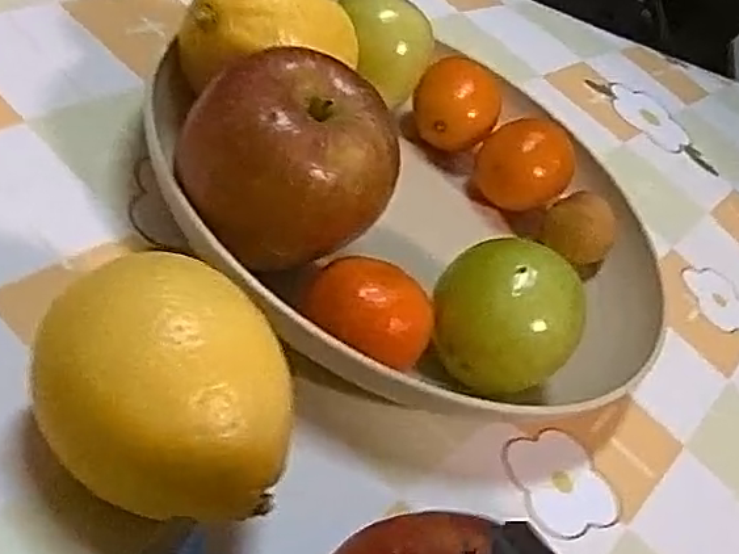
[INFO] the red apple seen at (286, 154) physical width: 6.2 cm
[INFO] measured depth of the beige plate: 35.3 cm
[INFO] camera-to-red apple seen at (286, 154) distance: 25.6 cm
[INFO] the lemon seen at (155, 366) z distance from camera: 19.7 cm
